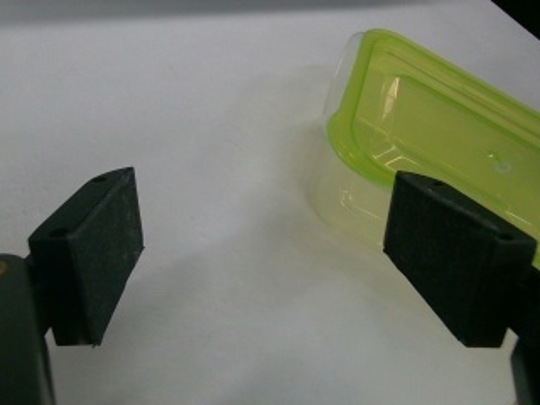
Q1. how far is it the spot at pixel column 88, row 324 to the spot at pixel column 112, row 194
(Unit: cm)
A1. 3.0 centimeters.

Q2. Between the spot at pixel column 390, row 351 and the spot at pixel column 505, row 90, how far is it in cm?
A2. 29.3 centimeters.

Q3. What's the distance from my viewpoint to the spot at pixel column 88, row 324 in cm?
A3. 7.0 centimeters.

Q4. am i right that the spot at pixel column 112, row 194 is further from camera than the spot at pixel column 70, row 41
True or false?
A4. False.

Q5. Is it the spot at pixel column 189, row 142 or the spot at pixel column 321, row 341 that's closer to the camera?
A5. The spot at pixel column 321, row 341.

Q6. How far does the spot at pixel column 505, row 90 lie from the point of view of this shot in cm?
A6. 33.9 centimeters.

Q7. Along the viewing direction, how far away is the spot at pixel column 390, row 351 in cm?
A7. 15.2 centimeters.

